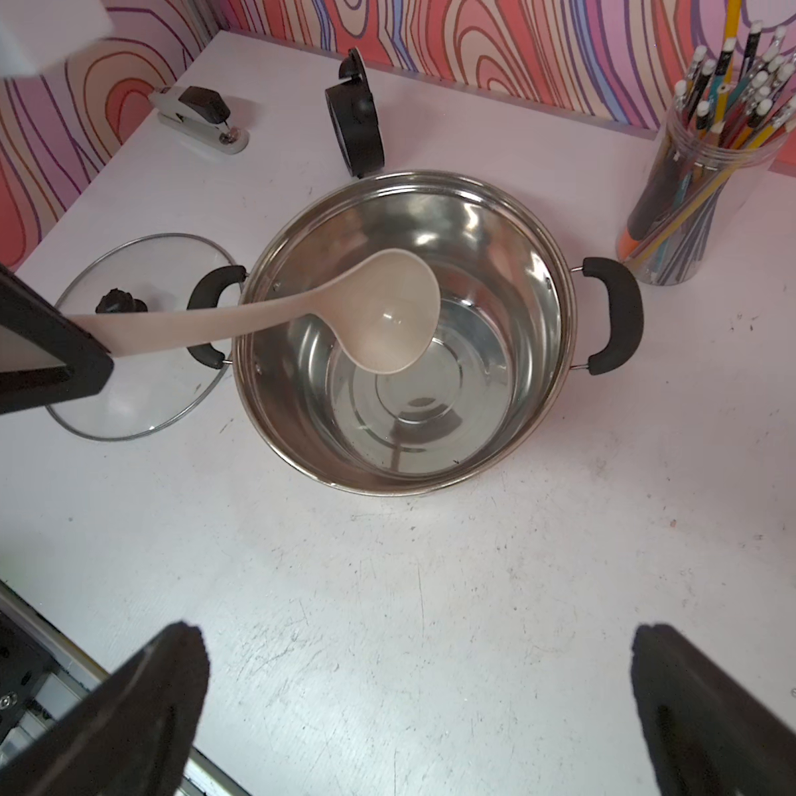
the pencil cup at [694, 186] left/right of gripper: right
axial distance tip to the pencil cup at [694, 186] (cm): 32.4
Image-frame vertical shift to point the gripper at the pencil cup at [694, 186]: up
